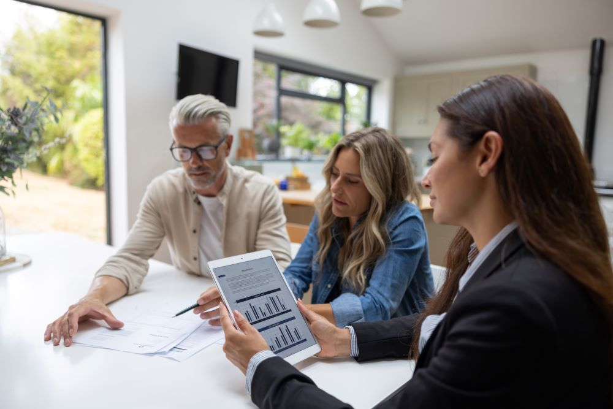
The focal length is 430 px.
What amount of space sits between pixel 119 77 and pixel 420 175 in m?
4.62

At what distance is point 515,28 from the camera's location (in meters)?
5.34

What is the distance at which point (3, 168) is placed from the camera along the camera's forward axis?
65.2 inches

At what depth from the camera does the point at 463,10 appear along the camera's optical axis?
17.2 ft

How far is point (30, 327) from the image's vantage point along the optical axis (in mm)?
1199

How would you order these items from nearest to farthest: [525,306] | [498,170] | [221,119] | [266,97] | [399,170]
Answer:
[525,306], [498,170], [399,170], [221,119], [266,97]

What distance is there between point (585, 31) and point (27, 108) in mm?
5803

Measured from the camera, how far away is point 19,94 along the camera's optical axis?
122 inches

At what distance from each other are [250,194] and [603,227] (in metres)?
1.37

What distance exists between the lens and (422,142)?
673 cm

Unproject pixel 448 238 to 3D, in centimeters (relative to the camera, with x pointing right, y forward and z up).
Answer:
(77, 233, -19)

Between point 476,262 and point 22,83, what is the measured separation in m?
3.51

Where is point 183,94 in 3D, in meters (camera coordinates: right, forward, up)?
(-1.02, 3.57, 0.91)

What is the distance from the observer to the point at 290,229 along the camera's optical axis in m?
3.05

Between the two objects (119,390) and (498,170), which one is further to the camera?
(119,390)

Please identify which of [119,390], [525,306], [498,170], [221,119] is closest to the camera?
[525,306]

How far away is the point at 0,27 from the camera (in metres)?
2.91

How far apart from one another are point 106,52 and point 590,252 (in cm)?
358

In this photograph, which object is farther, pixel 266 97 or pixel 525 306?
pixel 266 97

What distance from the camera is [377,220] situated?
1399 mm

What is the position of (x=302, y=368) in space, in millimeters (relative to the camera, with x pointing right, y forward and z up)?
(-9, 990, -375)

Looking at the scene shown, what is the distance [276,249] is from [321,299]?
1.18 ft
